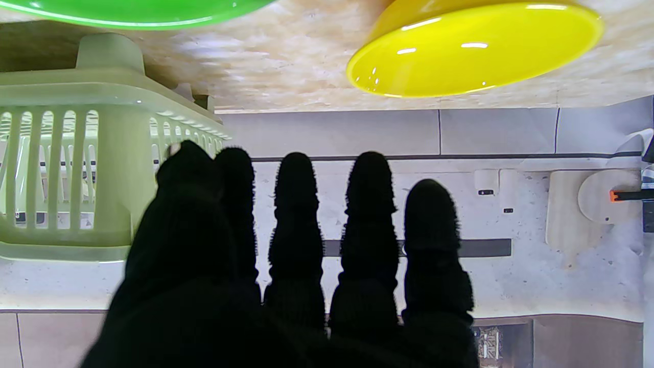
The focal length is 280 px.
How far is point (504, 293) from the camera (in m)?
0.57
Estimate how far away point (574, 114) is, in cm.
54.2
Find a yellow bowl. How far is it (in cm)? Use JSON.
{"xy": [448, 47], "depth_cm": 21.9}
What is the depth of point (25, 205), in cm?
23.0
